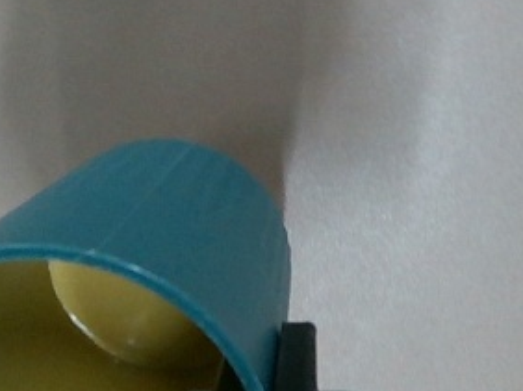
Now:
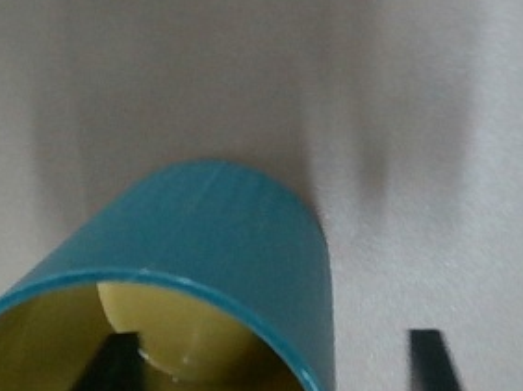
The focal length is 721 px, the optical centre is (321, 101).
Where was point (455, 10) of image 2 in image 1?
out of view
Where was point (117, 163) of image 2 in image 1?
[77, 99]
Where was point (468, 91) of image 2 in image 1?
[416, 56]
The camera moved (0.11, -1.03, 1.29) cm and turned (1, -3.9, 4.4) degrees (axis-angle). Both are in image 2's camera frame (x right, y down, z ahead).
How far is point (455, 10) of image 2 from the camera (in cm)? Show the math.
In image 1: out of view, so can't triangulate
Depth by eye ~ 21.1 cm
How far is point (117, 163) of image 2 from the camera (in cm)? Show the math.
In image 1: (77, 99)
Lens distortion: small
Corrected for the turn = (77, 99) rotated by (-1, 3.9, -4.4) degrees = (131, 128)
Disparity in y = 128 - 163 = -35 px
Pixels from centre = 128 - 101 = 27 px
Depth = (focal length * move down - pixels from centre * move ahead) / disparity = (721 * (-1.03) - 27 * 1.29) / (-35) = (-742.63 - 34.83) / (-35) = -777.46 / (-35) = 22.2 cm
